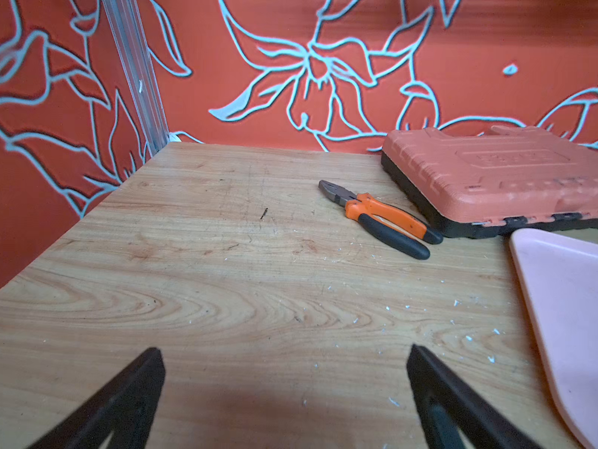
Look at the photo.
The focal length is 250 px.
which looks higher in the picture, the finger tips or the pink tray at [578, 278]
The pink tray at [578, 278].
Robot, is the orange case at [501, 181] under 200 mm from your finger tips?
No.
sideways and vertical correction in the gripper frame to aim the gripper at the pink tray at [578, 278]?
Right: 293 mm, down: 74 mm.
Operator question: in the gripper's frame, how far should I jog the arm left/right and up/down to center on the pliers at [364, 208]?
Right: 103 mm, down: 44 mm.
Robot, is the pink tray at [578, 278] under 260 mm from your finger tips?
No.
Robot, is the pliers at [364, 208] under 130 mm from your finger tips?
No.
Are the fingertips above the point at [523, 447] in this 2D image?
Yes.
